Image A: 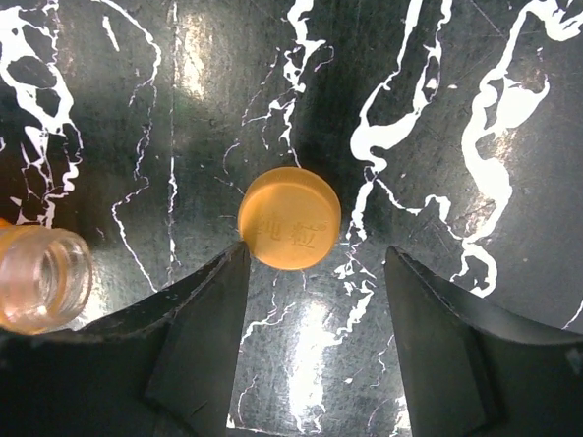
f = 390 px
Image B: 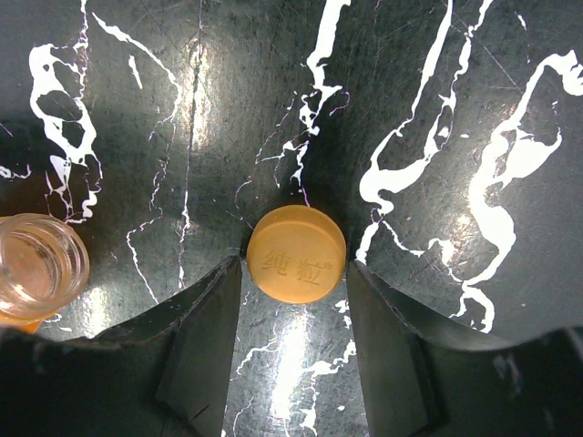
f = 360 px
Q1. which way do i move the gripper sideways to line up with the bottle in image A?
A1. left

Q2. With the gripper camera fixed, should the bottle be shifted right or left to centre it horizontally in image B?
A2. right

